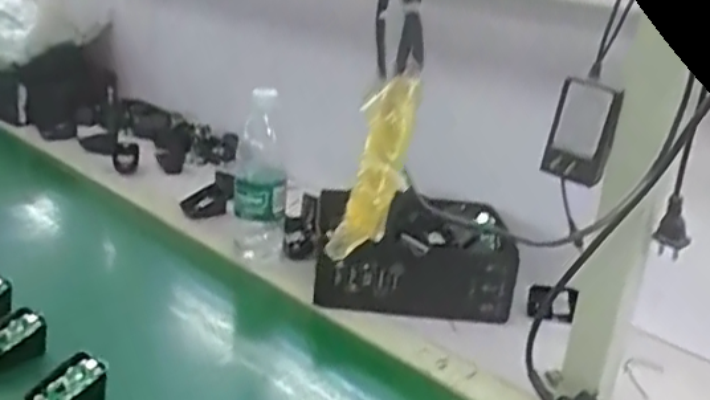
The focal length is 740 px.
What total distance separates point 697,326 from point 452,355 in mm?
322

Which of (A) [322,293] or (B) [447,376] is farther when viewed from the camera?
(A) [322,293]

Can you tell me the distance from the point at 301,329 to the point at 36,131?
995mm

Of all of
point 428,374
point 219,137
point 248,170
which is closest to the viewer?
point 428,374

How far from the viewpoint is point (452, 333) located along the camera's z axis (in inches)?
34.16

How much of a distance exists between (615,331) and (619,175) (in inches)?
5.35

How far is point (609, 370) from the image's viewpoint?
2.161 feet

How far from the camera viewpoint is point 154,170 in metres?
1.36

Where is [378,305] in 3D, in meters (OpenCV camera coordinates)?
(0.028, 0.127, 0.892)

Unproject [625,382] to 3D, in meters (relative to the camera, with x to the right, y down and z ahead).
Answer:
(0.296, 0.199, 0.809)

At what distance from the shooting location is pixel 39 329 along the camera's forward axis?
0.77 metres

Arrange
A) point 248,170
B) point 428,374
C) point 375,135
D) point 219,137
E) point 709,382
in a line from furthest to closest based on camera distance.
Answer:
point 219,137
point 248,170
point 709,382
point 428,374
point 375,135

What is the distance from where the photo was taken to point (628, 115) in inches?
23.53

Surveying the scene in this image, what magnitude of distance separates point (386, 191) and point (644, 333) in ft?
2.48

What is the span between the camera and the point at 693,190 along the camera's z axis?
2.761 feet

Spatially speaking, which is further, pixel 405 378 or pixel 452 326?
pixel 452 326

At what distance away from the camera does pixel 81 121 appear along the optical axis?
4.987 feet

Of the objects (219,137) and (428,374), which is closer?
(428,374)

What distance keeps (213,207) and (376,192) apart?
0.93 m

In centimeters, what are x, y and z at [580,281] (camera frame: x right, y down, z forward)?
(18.9, 6.8, 61.8)

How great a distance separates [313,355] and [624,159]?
1.458 ft

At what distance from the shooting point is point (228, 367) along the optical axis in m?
0.84

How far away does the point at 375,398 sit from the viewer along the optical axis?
29.42 inches
